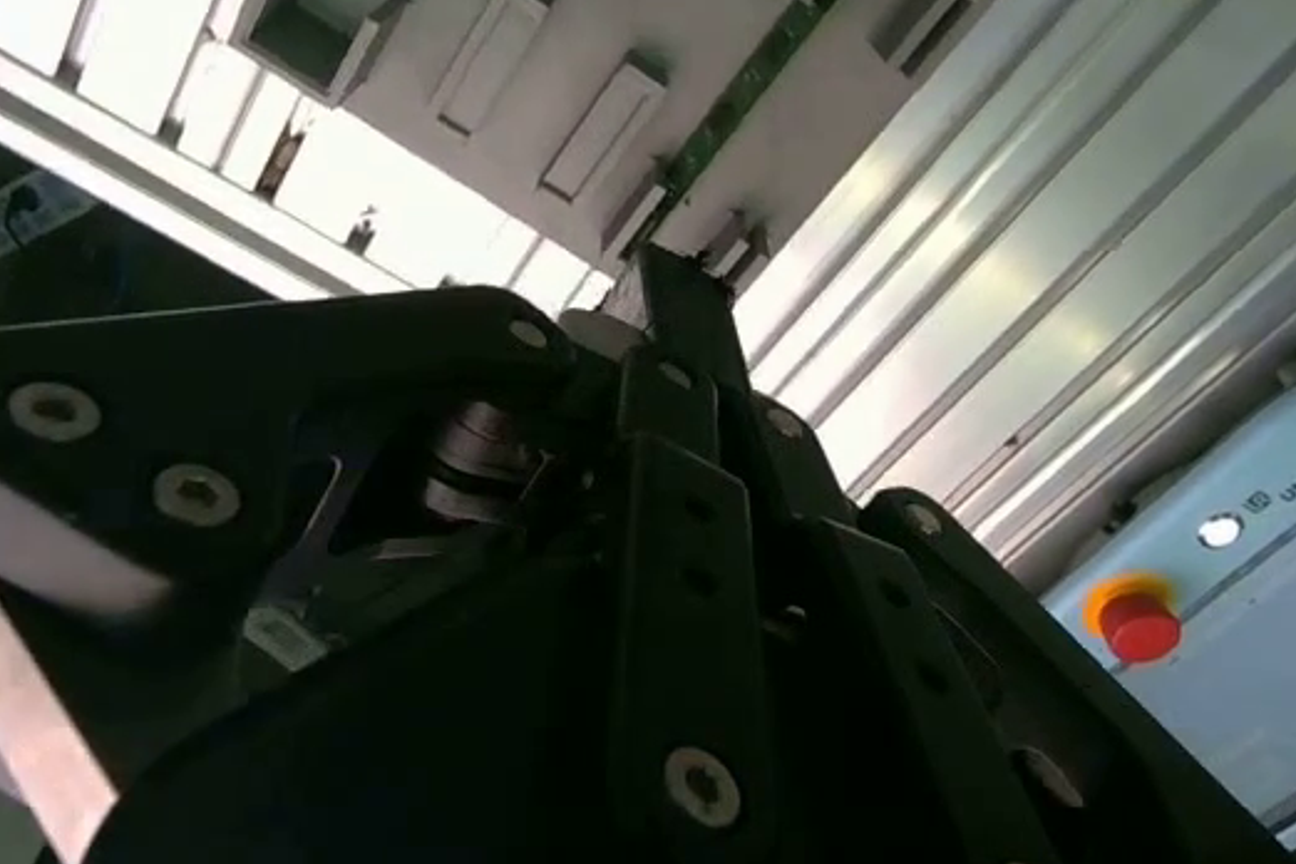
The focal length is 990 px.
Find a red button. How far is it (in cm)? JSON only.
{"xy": [1138, 624], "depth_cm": 39.5}
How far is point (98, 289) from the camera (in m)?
1.312
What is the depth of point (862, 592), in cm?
9.2
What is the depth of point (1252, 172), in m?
0.356
